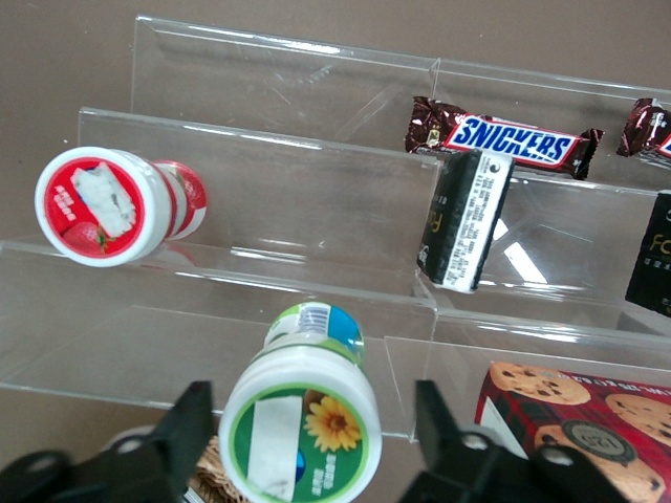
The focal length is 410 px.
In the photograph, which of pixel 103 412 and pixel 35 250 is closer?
pixel 35 250

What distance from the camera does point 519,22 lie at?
330mm

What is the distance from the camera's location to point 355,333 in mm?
191

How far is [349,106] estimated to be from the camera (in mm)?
338

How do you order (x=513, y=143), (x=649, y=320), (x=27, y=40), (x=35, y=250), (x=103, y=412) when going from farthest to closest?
(x=103, y=412)
(x=27, y=40)
(x=513, y=143)
(x=649, y=320)
(x=35, y=250)

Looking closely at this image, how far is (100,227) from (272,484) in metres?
0.132

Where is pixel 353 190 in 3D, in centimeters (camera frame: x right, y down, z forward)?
(1.2, -5.3, 34.7)

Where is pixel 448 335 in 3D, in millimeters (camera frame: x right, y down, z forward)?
(57, 44, 213)

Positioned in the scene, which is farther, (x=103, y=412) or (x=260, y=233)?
(x=103, y=412)

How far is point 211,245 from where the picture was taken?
1.135 ft

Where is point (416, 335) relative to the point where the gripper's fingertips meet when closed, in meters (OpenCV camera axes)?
(0.050, -0.009, 0.061)

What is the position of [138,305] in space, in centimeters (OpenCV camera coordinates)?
(-12.1, 3.2, 24.1)

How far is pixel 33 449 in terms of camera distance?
0.384 metres

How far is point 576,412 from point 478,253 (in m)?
0.084

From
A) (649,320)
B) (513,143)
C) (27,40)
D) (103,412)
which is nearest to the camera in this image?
(649,320)

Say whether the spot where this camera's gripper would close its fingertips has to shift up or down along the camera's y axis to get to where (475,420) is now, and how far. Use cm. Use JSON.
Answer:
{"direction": "down", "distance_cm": 3.6}

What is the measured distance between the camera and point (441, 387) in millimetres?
219

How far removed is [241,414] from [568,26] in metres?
0.382

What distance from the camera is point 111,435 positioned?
383mm

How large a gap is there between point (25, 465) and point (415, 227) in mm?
300

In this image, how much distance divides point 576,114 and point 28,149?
0.468 meters

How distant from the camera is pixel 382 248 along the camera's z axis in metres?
0.354

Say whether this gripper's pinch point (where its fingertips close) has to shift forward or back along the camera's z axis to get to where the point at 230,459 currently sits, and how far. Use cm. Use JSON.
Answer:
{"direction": "back", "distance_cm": 2.5}

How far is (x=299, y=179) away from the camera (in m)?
0.346

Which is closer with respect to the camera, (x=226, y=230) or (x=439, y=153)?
(x=439, y=153)

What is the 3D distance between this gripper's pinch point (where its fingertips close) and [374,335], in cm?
7.1

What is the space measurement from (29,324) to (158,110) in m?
0.200
